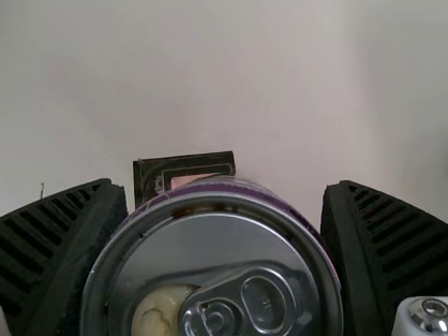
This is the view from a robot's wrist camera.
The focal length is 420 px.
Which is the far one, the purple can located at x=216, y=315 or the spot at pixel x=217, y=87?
The spot at pixel x=217, y=87 lies farther out.
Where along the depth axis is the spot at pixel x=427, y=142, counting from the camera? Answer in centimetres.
Estimated at 23.4 cm.
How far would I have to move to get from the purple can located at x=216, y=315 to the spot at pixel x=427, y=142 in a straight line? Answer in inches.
Roughly 7.6 in in a straight line.
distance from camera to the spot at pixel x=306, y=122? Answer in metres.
Roughly 0.240 m from the viewpoint.
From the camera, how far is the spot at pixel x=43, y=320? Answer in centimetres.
That's 7.9 cm.
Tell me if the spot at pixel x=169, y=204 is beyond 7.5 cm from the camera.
yes
